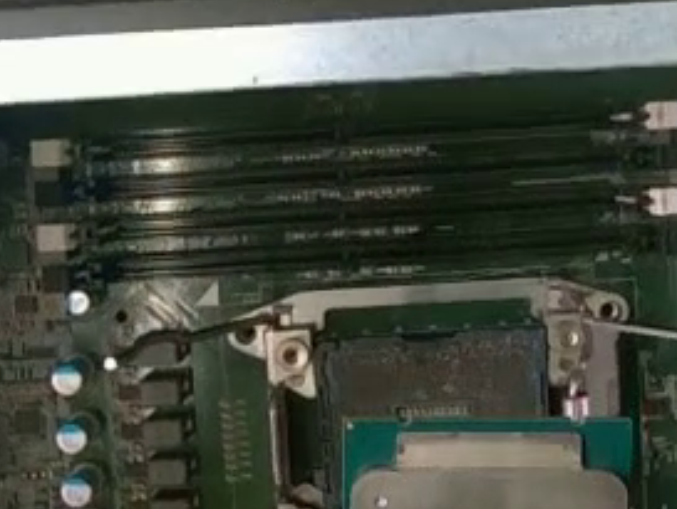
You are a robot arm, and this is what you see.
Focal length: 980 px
The z-distance from the camera to point 591,103 is 24.4 centimeters.
The z-distance from the camera to point 216,259 is 25.8 centimeters.
The z-distance from the camera to point 234,284 is 25.8 centimeters.
